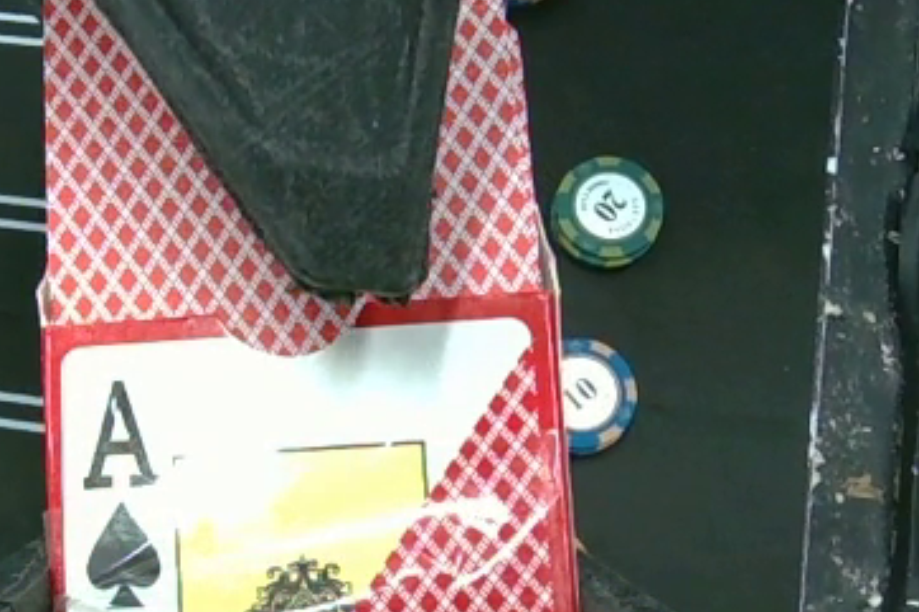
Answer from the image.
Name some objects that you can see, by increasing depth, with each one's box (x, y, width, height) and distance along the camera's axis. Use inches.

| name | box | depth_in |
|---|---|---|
| blue poker chip | [561, 338, 76, 119] | 13.9 |
| green poker chip | [551, 157, 114, 112] | 14.6 |

